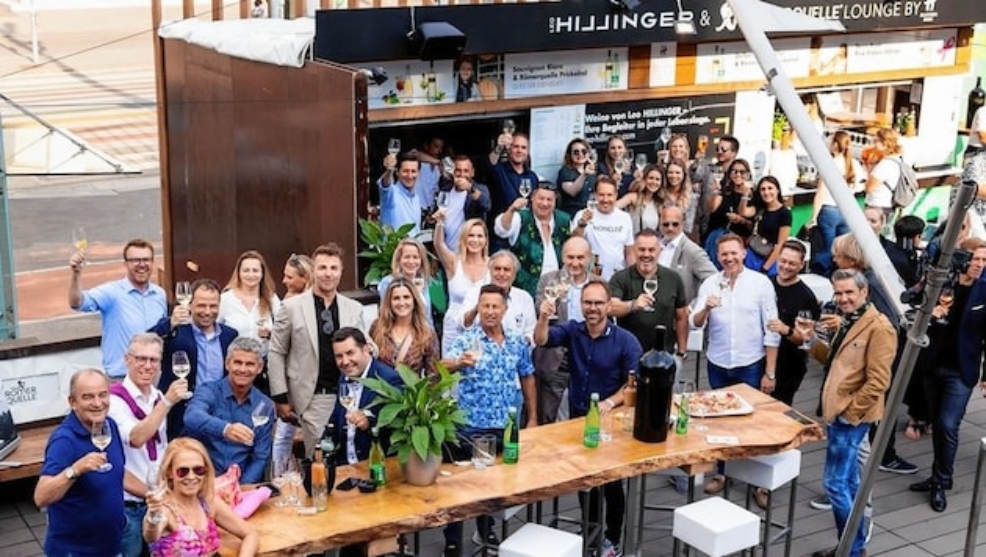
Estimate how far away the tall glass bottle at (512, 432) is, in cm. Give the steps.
Opposite edges: (511, 407), (510, 464)
Actual span: about 29.4 cm
Apparent span = sqrt((511 - 510)^2 + (464 - 407)^2) = 57 px
Focal length: about 1260 px
Depth = focal length * actual span / apparent span = 1260 * 29.4 / 57 = 649.9 cm
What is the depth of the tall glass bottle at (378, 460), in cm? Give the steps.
Opposite edges: (375, 426), (379, 486)
Actual span: about 29.4 cm
Apparent span = sqrt((379 - 375)^2 + (486 - 426)^2) = 60 px
Depth = focal length * actual span / apparent span = 1260 * 29.4 / 60 = 617.4 cm
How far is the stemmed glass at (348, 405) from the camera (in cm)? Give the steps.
Opposite edges: (345, 383), (352, 427)
Actual span: about 22.1 cm
Apparent span = sqrt((352 - 345)^2 + (427 - 383)^2) = 45 px
Depth = focal length * actual span / apparent span = 1260 * 22.1 / 45 = 618.8 cm
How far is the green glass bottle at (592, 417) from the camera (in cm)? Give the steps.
Opposite edges: (592, 393), (591, 448)
Actual span: about 29.3 cm
Apparent span = sqrt((592 - 591)^2 + (448 - 393)^2) = 55 px
Depth = focal length * actual span / apparent span = 1260 * 29.3 / 55 = 671.2 cm
